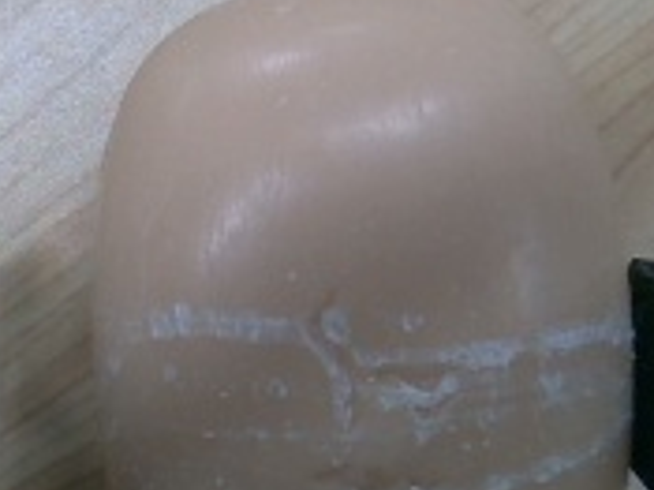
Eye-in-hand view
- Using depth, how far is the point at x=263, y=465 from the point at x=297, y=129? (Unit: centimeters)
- 3 centimetres.
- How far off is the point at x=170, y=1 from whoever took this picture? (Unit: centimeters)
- 10 centimetres.
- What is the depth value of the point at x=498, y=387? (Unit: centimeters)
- 7 centimetres.
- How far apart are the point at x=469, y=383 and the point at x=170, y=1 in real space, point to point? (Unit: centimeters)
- 6 centimetres.
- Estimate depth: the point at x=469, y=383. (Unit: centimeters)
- 7 centimetres.
